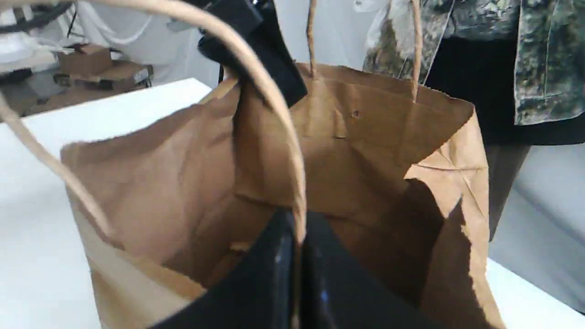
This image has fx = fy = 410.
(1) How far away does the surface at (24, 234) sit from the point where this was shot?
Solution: About 0.581 meters.
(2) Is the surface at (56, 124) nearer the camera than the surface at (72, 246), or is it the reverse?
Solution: The surface at (72, 246).
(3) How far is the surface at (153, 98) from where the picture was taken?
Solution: About 0.986 meters.
